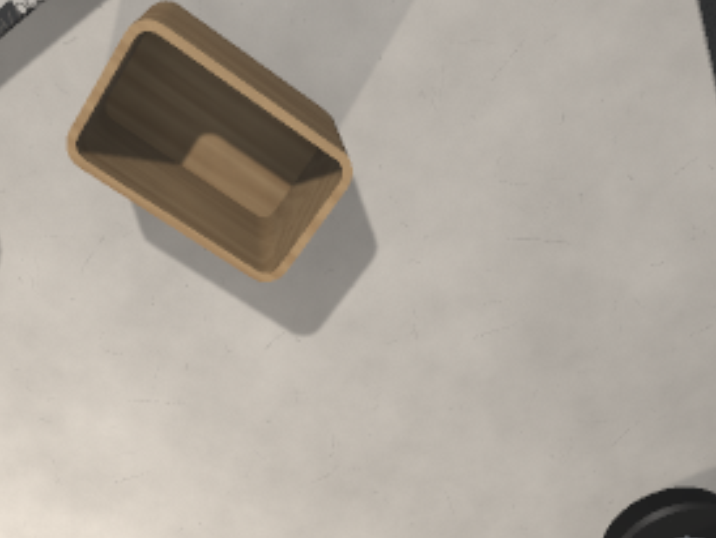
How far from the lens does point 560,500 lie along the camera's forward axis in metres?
0.576

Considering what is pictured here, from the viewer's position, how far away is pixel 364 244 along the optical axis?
506 mm

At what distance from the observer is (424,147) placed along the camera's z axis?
492 millimetres

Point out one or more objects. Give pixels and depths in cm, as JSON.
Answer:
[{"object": "bin", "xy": [210, 142], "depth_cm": 47.5}]

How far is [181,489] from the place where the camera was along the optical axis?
1.790 feet

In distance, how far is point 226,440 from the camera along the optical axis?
53.7 centimetres

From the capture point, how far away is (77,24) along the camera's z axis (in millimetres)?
453

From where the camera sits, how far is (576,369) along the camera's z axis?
545mm
